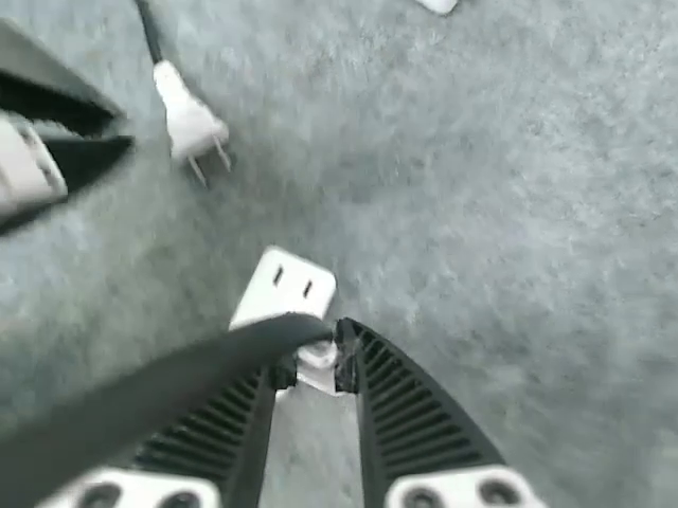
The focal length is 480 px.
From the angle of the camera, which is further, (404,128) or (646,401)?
(404,128)

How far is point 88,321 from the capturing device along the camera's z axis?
0.20m

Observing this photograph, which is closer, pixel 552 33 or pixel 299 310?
pixel 299 310

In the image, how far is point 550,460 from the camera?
183 millimetres

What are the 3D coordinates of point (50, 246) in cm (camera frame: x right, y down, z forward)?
(-12.4, -0.1, 21.1)

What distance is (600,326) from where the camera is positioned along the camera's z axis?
0.20 m

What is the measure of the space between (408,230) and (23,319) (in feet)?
0.55

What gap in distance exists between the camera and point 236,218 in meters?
0.21

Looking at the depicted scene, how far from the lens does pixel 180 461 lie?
80 millimetres

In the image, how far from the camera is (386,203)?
0.699 ft

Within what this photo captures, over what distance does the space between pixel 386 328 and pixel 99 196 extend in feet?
0.46

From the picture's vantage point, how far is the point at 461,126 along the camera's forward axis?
0.22 meters

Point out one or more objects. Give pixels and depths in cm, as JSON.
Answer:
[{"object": "white socket", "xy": [284, 291], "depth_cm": 20.3}]

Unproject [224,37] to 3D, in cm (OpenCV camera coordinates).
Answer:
(-5.5, -10.5, 24.0)

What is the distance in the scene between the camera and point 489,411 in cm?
18.8

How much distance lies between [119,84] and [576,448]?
25.6cm

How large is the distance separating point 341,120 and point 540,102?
92 millimetres

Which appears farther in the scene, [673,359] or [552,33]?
[552,33]
